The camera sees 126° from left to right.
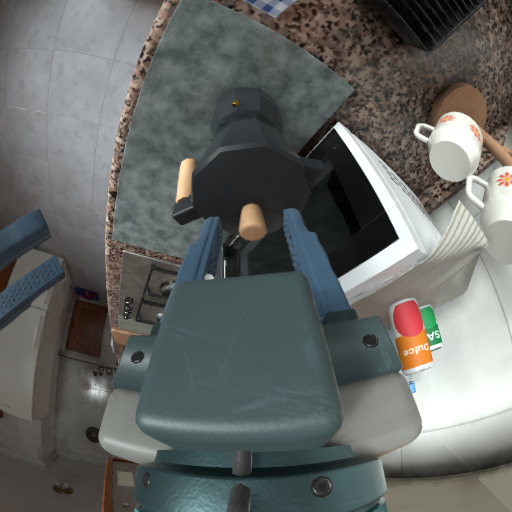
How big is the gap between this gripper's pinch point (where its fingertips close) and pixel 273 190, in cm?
3.2

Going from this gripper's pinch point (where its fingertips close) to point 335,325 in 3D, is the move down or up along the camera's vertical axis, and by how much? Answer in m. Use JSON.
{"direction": "down", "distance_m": 0.044}

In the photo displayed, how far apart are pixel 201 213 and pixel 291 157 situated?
0.09m

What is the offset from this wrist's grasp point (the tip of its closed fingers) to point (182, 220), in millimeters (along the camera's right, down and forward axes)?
(-71, -12, 56)

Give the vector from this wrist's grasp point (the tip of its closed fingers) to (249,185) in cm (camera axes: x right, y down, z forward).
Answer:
(-0.2, -2.9, 0.2)

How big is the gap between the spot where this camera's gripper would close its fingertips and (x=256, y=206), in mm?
19

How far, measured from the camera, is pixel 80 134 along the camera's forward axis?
100.0cm

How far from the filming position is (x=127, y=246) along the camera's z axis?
21.04 inches

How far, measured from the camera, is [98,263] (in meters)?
2.19

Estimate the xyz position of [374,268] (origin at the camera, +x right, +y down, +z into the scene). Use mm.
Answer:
(111, 12, 198)

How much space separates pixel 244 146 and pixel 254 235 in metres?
0.07

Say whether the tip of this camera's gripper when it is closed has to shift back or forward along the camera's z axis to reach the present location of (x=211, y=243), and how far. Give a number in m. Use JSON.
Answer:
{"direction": "back", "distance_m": 0.036}

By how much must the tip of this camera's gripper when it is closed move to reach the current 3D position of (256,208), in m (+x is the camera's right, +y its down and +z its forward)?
(0.003, -0.013, 0.009)

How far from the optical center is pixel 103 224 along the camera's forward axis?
169.3 centimetres

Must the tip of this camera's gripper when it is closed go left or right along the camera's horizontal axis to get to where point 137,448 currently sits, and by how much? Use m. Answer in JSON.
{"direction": "left", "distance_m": 0.025}

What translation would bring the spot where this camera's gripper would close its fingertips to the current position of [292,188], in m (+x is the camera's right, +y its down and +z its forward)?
(0.032, -0.030, 0.013)

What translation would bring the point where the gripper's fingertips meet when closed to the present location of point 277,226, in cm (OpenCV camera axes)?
(2.3, -0.4, 5.5)

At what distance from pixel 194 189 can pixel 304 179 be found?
9.0 cm

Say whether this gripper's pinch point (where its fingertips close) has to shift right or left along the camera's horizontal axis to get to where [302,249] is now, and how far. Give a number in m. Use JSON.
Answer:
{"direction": "right", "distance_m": 0.026}

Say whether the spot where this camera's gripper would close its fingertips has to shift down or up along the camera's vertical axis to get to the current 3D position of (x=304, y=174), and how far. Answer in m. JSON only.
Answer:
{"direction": "up", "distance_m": 0.041}
